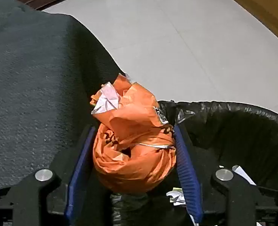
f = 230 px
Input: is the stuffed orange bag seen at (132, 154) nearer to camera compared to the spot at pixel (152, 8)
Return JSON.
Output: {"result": true}
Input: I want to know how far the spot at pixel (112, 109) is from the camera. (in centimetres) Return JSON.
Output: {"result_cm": 11.2}
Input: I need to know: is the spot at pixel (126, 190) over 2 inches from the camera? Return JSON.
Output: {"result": true}
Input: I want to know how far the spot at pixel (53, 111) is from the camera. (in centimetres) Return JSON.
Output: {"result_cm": 15.7}
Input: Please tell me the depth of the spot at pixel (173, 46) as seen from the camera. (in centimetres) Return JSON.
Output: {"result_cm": 104.6}
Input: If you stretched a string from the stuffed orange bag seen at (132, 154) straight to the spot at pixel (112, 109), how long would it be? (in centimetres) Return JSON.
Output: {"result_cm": 2.4}
